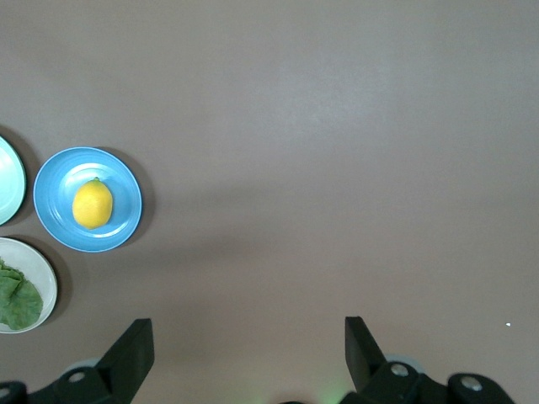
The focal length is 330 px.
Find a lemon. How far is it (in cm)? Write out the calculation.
Location: (93, 202)
Endpoints: (82, 185), (102, 225)
Size in the image = √((102 − 82)² + (225 − 185)²) = 45 px
True size ≈ 7.7 cm
Distance = focal length × true size / size in the image = 330 × 7.7 / 45 = 56.5 cm
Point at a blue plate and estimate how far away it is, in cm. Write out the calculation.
Location: (72, 167)
Endpoints: (34, 199), (141, 199)
Size in the image = 141 − 34 = 107 px
True size ≈ 19.6 cm
Distance = focal length × true size / size in the image = 330 × 19.6 / 107 = 60.4 cm
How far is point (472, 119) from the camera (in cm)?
59.5
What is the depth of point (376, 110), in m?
0.592
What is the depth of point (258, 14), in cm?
56.2
